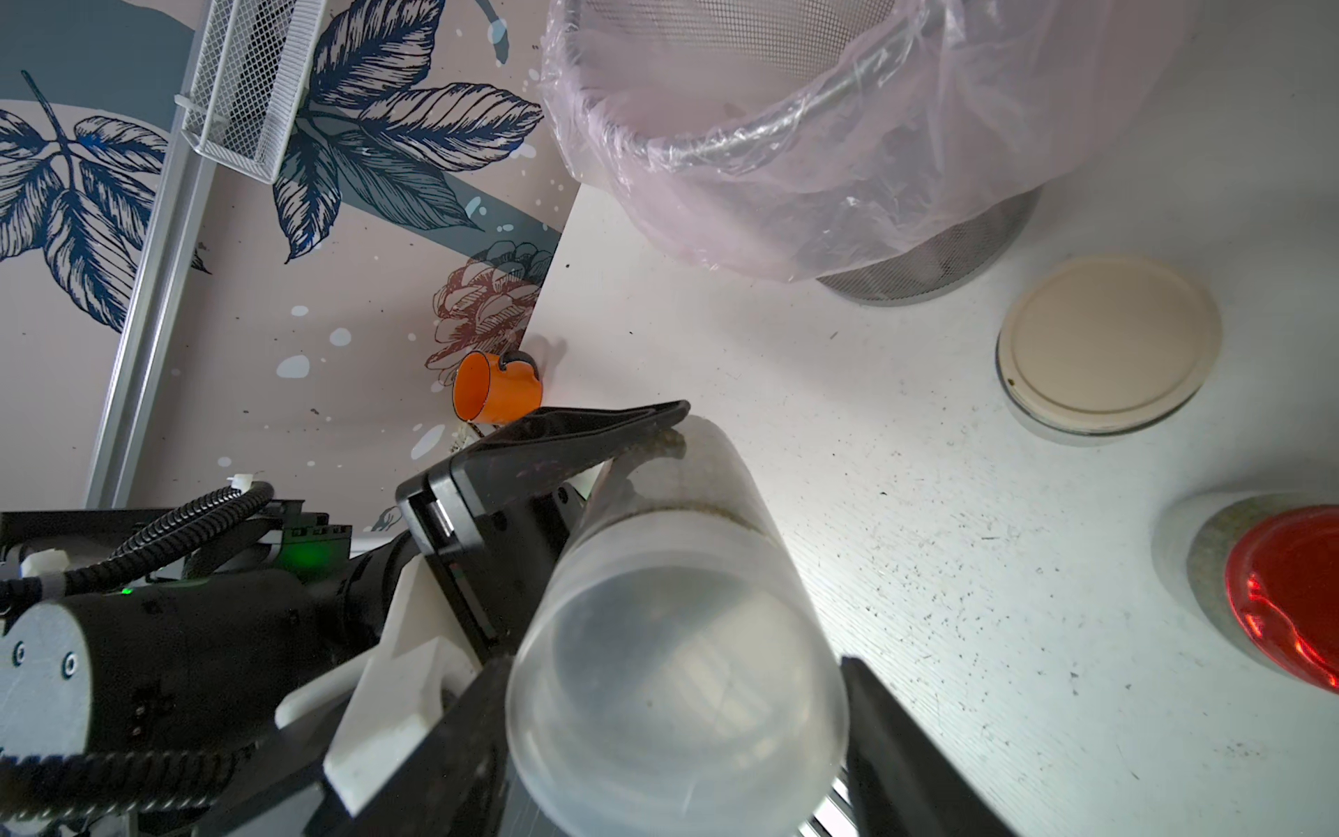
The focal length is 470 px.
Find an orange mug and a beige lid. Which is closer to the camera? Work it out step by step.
Orange mug: pixel (496, 388), depth ≈ 59.1 cm
Beige lid: pixel (1110, 340), depth ≈ 22.3 cm
Comparison: 22.3 < 59.1
Closer to the camera: beige lid
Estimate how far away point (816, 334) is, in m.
0.43
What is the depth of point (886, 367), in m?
0.39
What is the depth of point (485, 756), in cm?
8.1
